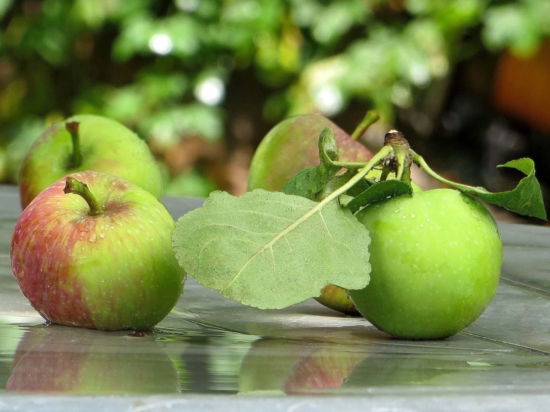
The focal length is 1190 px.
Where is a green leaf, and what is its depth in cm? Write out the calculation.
Position in the image: (271, 246)
Edge pixels: (172, 238), (368, 255)
Size in the image = √((368 − 172)² + (255 − 238)²) = 197 px
Actual size ≈ 6.3 cm
Depth = focal length × actual size ÷ size in the image = 1190 × 6.3 ÷ 197 = 38.1 cm
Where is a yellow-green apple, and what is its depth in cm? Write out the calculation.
Position in the image: (297, 157)
Edge pixels: (294, 117), (334, 308)
Size in the image = √((334 − 294)² + (308 − 117)²) = 195 px
Actual size ≈ 9.0 cm
Depth = focal length × actual size ÷ size in the image = 1190 × 9.0 ÷ 195 = 54.9 cm
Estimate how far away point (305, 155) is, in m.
0.544
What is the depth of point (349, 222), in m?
0.397
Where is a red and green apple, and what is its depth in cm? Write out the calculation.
Position in the image: (98, 255)
Edge pixels: (20, 217), (180, 294)
Size in the image = √((180 − 20)² + (294 − 217)²) = 178 px
Actual size ≈ 6.1 cm
Depth = focal length × actual size ÷ size in the image = 1190 × 6.1 ÷ 178 = 40.8 cm
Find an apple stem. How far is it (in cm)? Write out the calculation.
Position in the image: (75, 142)
Edge pixels: (72, 121), (78, 166)
Size in the image = √((78 − 72)² + (166 − 121)²) = 45 px
Actual size ≈ 2.1 cm
Depth = focal length × actual size ÷ size in the image = 1190 × 2.1 ÷ 45 = 55.5 cm
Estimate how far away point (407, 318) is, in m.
0.408
